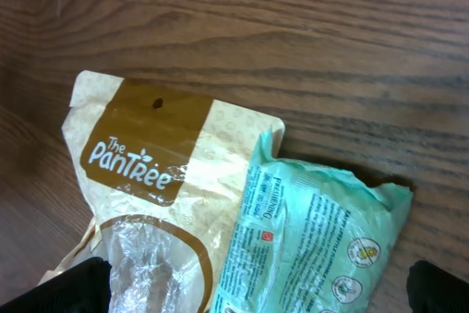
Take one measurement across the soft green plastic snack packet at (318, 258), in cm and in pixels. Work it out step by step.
Physical size ≈ 6.8 cm
Endpoints: (233, 230), (379, 278)
Size in the image = √((379 − 233)² + (278 − 230)²) = 154 px
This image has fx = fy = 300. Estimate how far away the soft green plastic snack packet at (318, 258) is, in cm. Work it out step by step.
Depth = focal length × physical size ÷ size in the image = 300 × 6.8 ÷ 154 = 13.2 cm
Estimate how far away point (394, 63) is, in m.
0.134
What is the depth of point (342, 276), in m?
0.123
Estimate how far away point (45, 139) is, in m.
0.275
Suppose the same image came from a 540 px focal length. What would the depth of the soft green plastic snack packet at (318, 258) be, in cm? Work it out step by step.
Depth = focal length × physical size ÷ size in the image = 540 × 6.8 ÷ 154 = 23.8 cm
